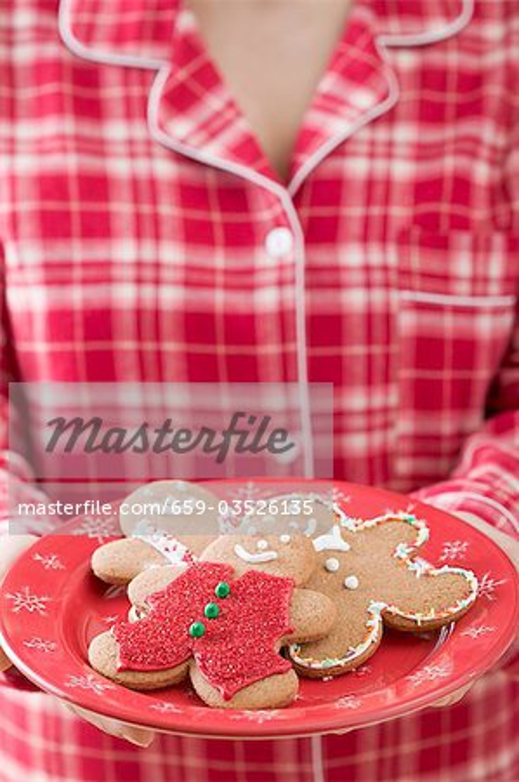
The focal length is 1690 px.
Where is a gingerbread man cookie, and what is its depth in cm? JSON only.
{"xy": [219, 626], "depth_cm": 68.7}
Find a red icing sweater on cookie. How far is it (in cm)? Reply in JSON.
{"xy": [212, 626], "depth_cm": 68.7}
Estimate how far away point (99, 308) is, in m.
0.86
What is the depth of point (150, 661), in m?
0.67
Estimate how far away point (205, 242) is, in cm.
87.0
